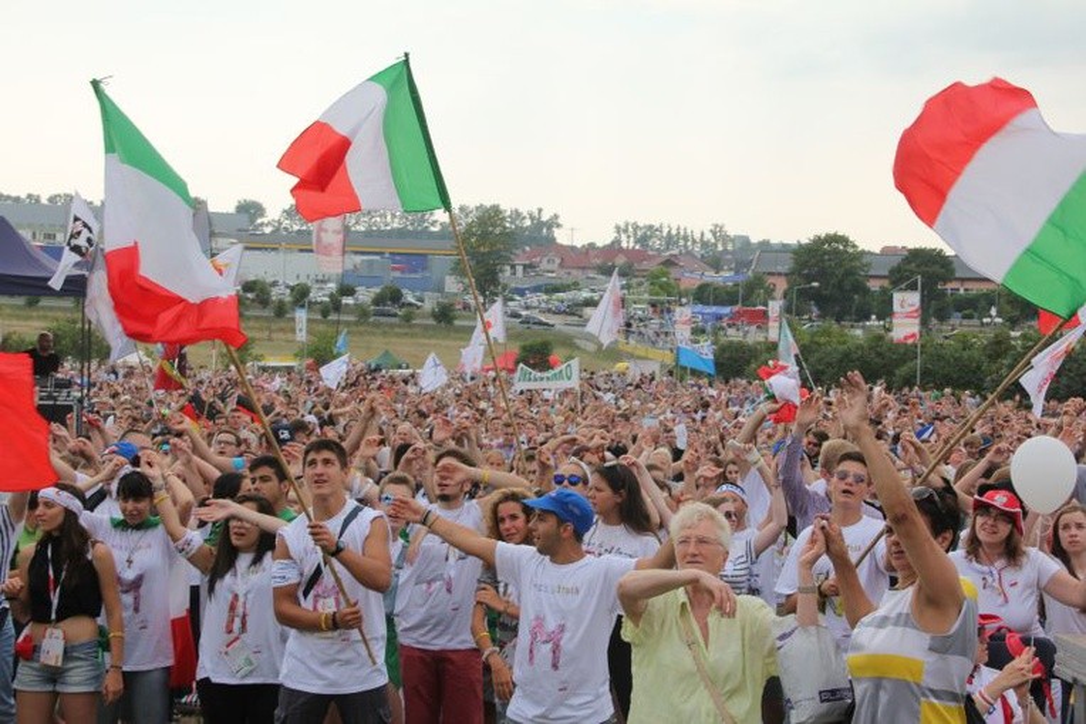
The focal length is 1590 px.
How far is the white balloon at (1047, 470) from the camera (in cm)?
651.2
